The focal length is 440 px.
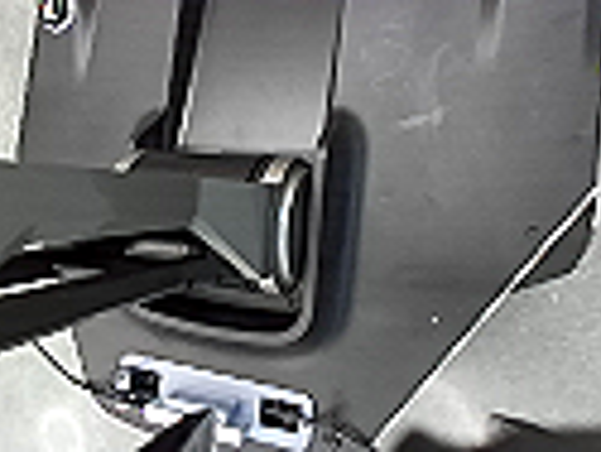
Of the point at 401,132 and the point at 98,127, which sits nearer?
the point at 401,132

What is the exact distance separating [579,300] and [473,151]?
14.69 inches

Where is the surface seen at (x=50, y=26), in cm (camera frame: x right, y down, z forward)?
(-31.4, -25.1, 53.8)

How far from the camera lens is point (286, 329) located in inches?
15.33

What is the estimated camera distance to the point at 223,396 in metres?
0.429

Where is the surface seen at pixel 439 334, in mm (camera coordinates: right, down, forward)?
(117, 91, 368)

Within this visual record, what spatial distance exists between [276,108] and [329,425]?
0.324 metres

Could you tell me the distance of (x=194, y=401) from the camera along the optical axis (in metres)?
0.442

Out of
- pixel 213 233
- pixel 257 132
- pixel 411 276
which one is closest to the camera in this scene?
pixel 213 233

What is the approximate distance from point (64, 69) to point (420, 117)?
0.438 metres

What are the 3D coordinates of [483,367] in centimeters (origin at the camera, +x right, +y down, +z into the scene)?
(27.2, 21.2, 65.3)

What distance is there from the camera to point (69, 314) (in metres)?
0.202

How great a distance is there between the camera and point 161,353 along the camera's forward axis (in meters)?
0.463

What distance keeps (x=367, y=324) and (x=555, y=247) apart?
0.556 feet

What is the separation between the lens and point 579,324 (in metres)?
0.612

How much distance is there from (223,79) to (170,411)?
1.204ft

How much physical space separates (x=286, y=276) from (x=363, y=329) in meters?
0.093

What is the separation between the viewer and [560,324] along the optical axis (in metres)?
0.619

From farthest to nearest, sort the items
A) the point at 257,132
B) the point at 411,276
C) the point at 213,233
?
the point at 257,132
the point at 411,276
the point at 213,233

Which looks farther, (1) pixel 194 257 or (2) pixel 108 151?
(2) pixel 108 151

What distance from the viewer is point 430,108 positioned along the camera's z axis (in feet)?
1.276

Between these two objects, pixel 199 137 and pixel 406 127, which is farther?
pixel 199 137

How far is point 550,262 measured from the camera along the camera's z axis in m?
0.408
